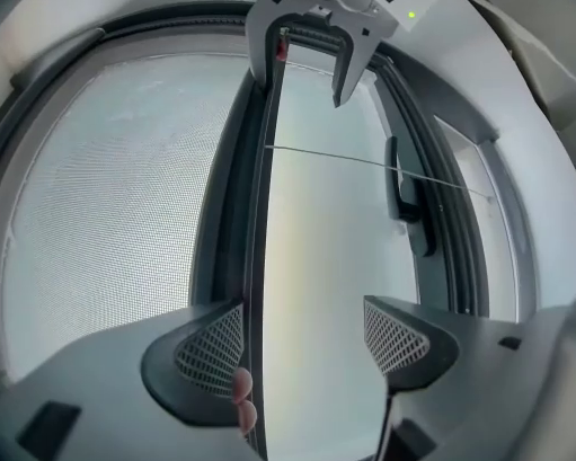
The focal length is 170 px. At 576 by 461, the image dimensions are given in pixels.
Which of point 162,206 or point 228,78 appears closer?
point 162,206

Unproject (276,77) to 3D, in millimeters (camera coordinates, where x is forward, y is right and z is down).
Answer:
(133, -14, -151)

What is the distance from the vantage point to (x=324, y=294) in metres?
0.181

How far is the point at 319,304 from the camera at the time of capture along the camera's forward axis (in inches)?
7.00

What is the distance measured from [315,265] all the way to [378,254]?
9.2 cm

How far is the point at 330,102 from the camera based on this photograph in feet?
0.919

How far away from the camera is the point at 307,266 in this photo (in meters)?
0.187

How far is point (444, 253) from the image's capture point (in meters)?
0.167

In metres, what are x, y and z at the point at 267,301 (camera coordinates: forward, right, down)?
(0.170, -0.022, 0.073)

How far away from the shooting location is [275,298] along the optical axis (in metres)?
0.172

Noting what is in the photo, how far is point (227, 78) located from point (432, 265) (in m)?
0.467

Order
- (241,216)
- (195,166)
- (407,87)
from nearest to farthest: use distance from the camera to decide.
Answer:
(241,216) < (195,166) < (407,87)

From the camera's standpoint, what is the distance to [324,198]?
215 mm

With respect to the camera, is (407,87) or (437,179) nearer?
(437,179)

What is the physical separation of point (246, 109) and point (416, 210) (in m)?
0.232

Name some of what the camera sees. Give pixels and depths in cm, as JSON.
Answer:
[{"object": "bar", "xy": [258, 216], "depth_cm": 10.6}]

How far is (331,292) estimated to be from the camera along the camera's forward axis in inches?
7.24

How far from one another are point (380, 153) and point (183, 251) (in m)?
0.335
